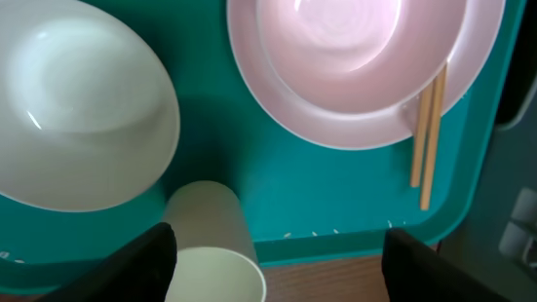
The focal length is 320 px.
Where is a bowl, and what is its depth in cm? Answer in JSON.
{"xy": [361, 10], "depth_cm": 21.6}
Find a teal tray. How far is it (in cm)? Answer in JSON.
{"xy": [317, 191], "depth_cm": 26.7}
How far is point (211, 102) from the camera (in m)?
0.223
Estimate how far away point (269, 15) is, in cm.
20.5
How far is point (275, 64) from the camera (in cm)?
20.1
